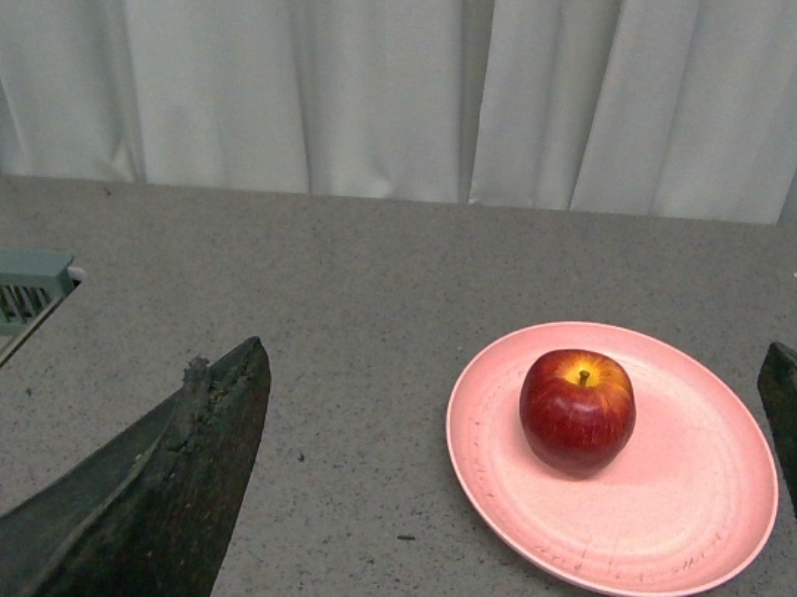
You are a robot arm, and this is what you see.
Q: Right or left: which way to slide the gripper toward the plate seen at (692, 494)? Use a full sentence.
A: Relative to the end effector, the plate seen at (692, 494) falls on the right.
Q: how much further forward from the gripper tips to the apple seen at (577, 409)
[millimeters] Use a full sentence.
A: Along the gripper's pointing direction, the apple seen at (577, 409) lies ahead of the fingertips by 194 millimeters.
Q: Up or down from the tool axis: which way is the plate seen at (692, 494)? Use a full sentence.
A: To aim directly at the plate seen at (692, 494), the end effector must shift, in its own frame, down.
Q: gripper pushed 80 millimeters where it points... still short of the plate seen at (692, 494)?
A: yes
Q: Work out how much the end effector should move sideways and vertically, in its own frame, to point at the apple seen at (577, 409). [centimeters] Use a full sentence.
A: The sideways and vertical offset from the gripper's axis to the apple seen at (577, 409) is 6.8 centimeters to the right and 20.5 centimeters down.
